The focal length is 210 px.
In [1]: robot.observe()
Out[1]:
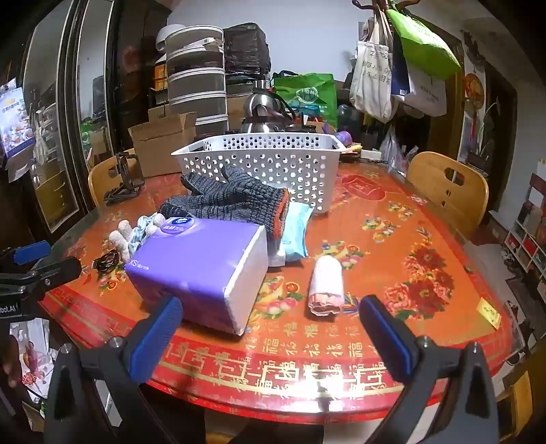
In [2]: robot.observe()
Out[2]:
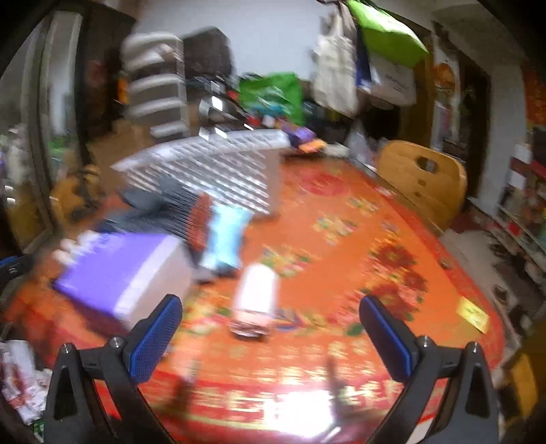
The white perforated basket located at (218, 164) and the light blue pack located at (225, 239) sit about 4.4 inches from each other.
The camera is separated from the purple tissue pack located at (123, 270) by 5.5 inches.
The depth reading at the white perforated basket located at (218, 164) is 10.8 inches.
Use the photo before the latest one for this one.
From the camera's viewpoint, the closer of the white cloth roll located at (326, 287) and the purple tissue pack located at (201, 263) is the purple tissue pack.
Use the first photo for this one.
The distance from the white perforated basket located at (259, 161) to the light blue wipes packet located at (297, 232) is 5.0 inches.
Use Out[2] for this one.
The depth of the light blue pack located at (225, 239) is 9.5 inches.
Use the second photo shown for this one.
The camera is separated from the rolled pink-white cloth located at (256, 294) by 7.1 inches.
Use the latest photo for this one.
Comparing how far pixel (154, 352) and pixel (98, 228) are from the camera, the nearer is pixel (154, 352).
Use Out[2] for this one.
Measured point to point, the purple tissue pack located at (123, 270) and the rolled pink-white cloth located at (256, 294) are 4.7 inches apart.
